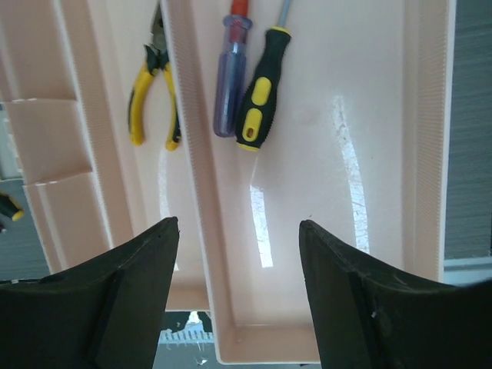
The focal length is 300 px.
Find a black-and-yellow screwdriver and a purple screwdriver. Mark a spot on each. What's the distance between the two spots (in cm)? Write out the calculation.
Black-and-yellow screwdriver: at (257, 96), depth ≈ 20.3 cm
Purple screwdriver: at (231, 77), depth ≈ 20.9 cm
Offset across the image ≈ 2.4 cm
Depth offset = 20.9 − 20.3 = 0.6 cm
Distance = √(offset across the image² + depth offset²) = √(2.4² + 0.6²) = 2.5 cm
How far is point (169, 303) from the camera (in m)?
0.327
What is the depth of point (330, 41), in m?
0.207
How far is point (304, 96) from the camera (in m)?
0.219
